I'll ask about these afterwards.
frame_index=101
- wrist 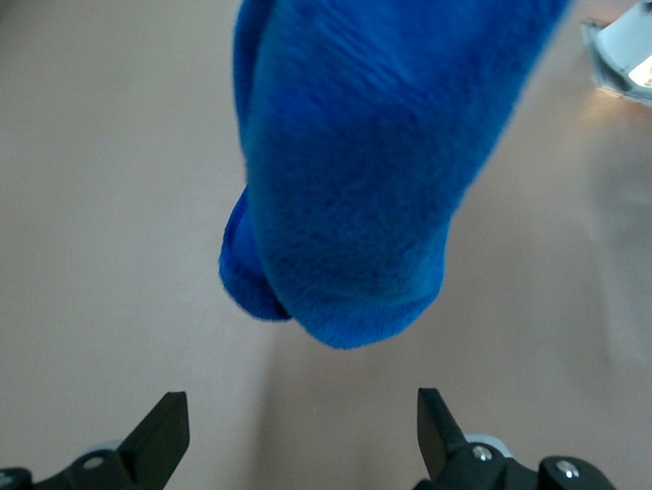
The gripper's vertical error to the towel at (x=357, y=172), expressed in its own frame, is 8.9 cm up.
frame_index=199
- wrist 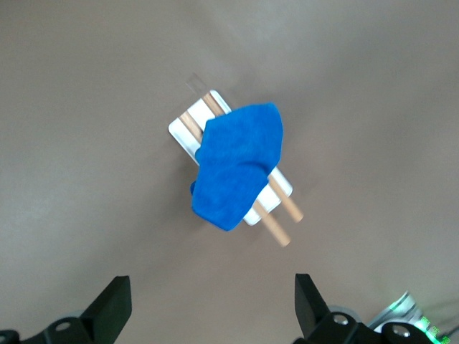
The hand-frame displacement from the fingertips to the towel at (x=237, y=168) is 1.6 cm to the right, 5.5 cm up and 17.6 cm forward.
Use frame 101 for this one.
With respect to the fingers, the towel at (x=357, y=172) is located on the right.
